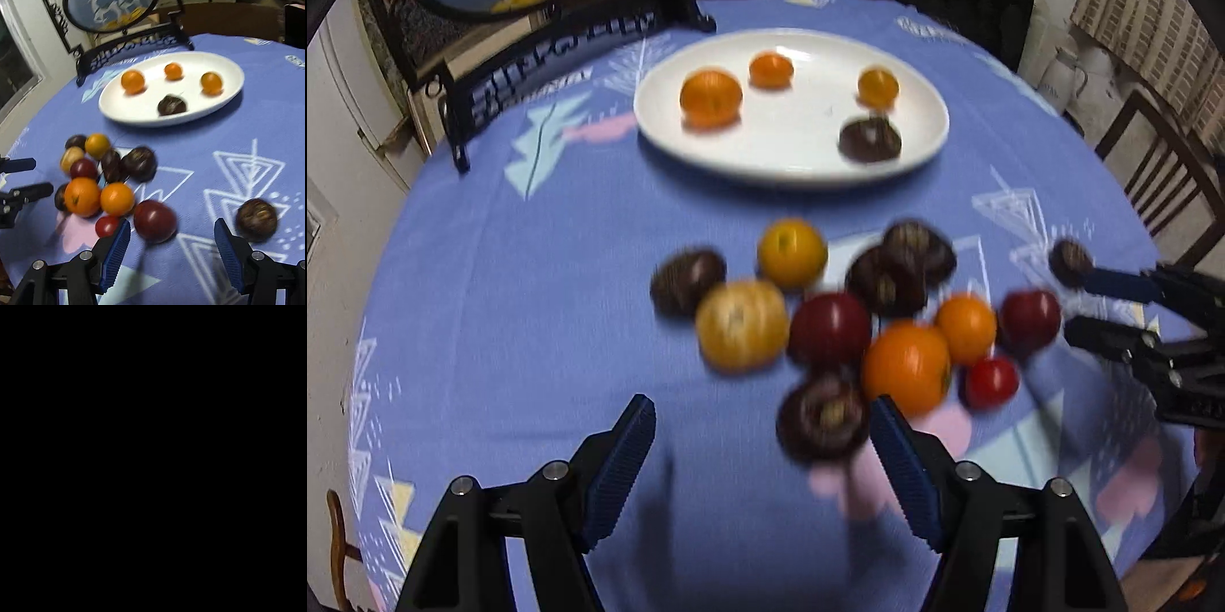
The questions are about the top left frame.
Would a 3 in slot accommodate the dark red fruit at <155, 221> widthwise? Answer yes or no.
yes
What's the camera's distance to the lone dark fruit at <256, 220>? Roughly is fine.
5 in
